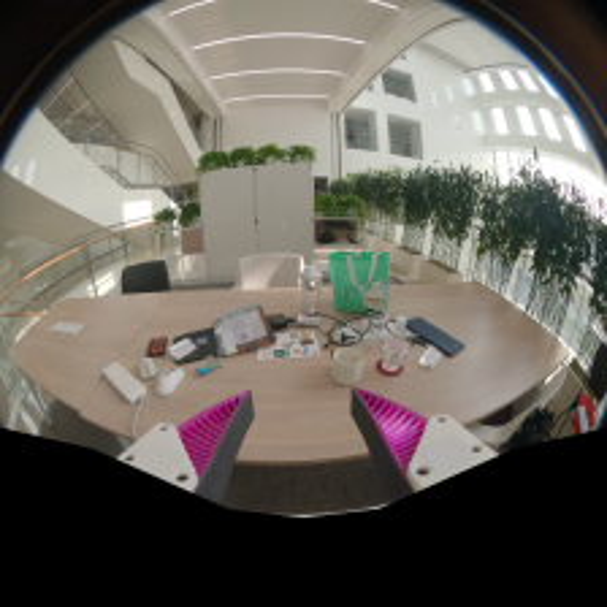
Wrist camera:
Input: So how far away from us is the black keyboard at [448, 345] in this picture?
Output: 74.4 centimetres
Input: How wide is the green bag at [359, 280], so I know how far to open the claw?
Output: 24.0 centimetres
Input: Which one's nearer, the white cup at [345, 367] or the green bag at [359, 280]?
Output: The white cup
